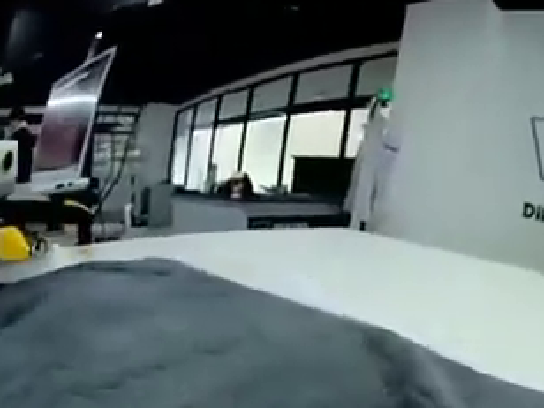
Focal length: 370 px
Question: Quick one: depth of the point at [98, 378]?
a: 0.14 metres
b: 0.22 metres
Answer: b

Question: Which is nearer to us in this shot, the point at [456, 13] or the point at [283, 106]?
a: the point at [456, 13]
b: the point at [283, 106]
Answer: a

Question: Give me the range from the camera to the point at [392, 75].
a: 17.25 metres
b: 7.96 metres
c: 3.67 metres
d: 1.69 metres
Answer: c

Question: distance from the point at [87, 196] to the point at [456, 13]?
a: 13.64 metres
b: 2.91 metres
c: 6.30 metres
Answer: b

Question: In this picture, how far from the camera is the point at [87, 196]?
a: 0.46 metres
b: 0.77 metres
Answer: b

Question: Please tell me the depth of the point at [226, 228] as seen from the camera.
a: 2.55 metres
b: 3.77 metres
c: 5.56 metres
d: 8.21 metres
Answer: a

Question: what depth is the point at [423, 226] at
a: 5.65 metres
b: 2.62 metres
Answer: b

